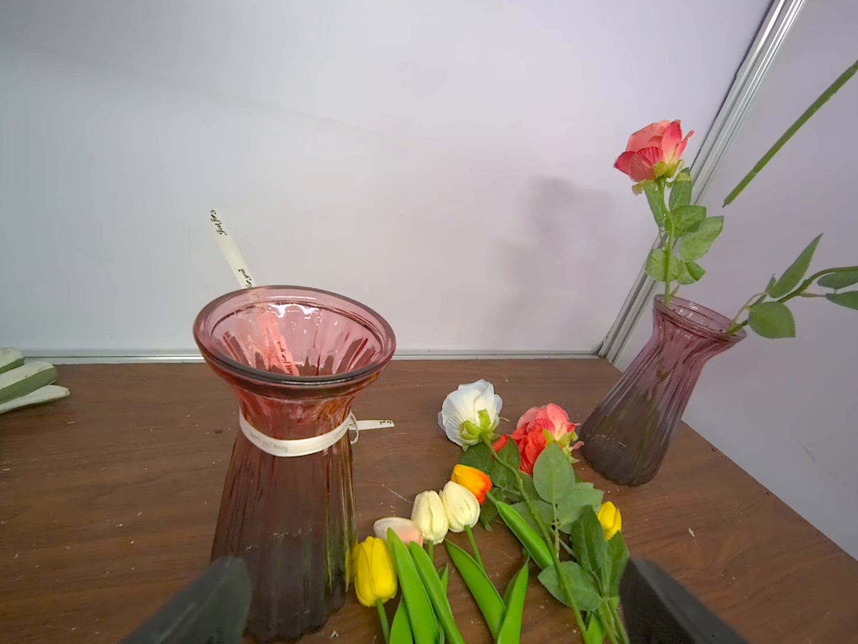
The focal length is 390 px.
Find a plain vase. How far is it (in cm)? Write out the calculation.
Pixel: (295, 346)
Edges: (290, 287), (317, 628)
Size in pixels = √((317 − 290)² + (628 − 287)²) = 342 px
Physical size ≈ 21.5 cm
Distance = focal length × physical size / size in pixels = 390 × 21.5 / 342 = 24.5 cm
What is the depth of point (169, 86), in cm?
39.0
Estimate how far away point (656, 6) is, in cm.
52.7
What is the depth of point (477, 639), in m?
0.309
